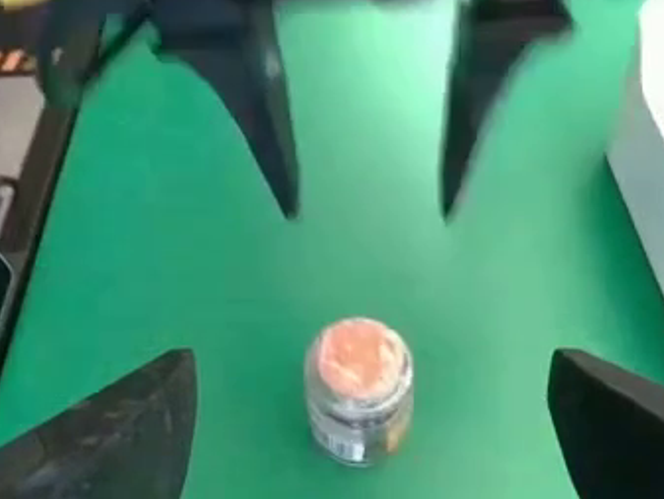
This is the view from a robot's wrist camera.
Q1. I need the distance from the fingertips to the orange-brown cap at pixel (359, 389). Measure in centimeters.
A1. About 11.0 cm.

